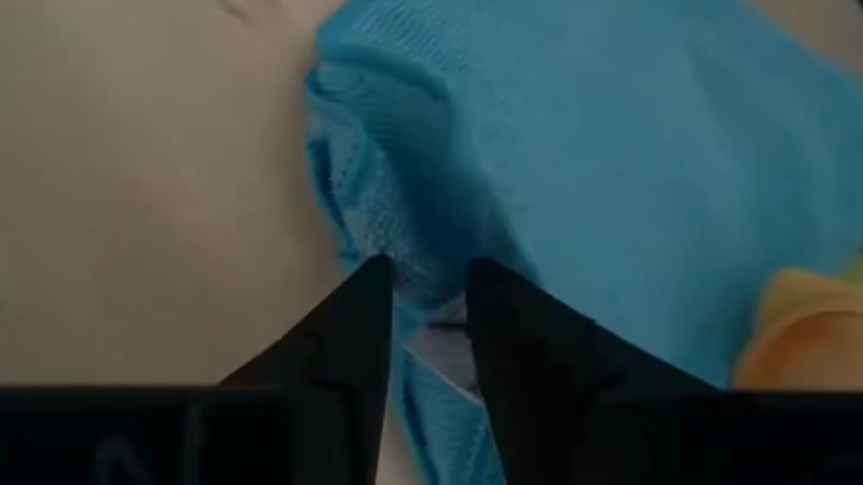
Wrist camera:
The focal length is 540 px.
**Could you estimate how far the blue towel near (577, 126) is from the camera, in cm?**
Approx. 15.0 cm.

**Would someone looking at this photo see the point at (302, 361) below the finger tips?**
Yes.

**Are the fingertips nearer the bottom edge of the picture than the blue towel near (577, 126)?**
Yes.

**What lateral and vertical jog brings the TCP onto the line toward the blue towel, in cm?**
4.2 cm to the right; 2.1 cm up.

